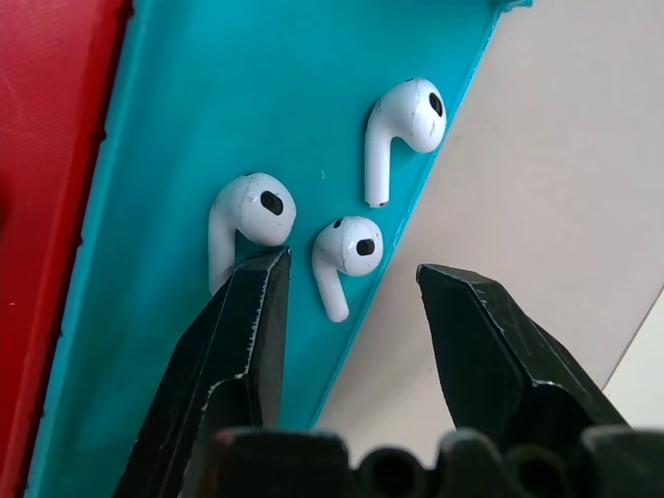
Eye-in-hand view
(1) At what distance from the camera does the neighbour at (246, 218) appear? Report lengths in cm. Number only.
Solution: 8.5
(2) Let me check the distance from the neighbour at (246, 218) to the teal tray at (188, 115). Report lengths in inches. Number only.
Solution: 0.9
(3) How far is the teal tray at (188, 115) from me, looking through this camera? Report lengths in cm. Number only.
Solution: 8.0
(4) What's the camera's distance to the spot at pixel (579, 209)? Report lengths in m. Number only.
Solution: 0.131
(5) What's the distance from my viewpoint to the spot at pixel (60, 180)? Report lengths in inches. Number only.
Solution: 2.6
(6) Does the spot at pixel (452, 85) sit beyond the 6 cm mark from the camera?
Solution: Yes.
